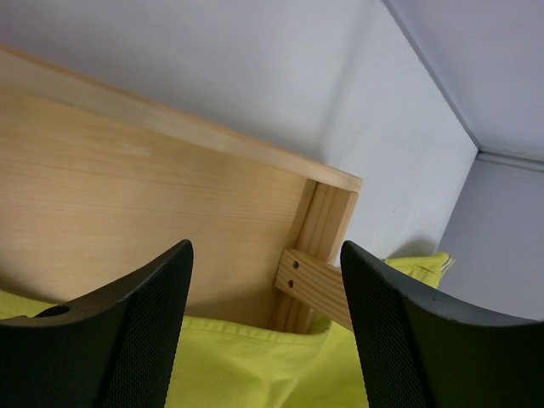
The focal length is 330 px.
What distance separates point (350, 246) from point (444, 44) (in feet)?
1.385

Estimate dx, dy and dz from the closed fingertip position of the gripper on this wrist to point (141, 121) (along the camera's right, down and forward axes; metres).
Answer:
(-0.069, -0.064, 0.033)

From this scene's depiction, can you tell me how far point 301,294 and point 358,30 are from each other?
288 millimetres

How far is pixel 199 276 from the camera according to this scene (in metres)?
0.303

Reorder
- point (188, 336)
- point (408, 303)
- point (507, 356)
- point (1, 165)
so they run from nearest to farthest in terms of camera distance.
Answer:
point (507, 356)
point (408, 303)
point (1, 165)
point (188, 336)

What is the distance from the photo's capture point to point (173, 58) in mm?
231

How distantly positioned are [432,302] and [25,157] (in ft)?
0.704

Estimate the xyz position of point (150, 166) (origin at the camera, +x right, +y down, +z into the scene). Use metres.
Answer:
(-0.088, -0.029, 0.239)

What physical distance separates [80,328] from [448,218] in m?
0.827

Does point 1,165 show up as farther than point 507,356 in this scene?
Yes

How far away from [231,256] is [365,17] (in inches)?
11.32

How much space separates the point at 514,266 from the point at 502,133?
0.993 ft

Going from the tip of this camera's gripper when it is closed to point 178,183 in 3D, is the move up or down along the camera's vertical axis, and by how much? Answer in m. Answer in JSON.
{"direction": "up", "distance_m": 0.036}

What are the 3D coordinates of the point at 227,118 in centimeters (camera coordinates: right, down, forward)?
(-3.7, -7.2, 27.5)

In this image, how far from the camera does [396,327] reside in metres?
0.084

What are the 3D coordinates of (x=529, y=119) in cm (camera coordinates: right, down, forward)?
(43.3, -14.6, 55.7)

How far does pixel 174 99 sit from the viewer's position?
24.0 cm

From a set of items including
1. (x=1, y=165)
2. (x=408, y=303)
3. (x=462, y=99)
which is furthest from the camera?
(x=462, y=99)

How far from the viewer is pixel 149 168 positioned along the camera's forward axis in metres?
0.240

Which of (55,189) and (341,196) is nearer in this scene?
(55,189)

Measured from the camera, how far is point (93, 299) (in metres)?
0.081

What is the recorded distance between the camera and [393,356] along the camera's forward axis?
0.087m

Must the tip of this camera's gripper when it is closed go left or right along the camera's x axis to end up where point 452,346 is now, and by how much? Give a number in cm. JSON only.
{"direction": "right", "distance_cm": 3.5}

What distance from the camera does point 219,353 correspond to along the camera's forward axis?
1.035ft

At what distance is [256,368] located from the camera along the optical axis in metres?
0.329

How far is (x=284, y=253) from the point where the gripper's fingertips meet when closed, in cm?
22.7
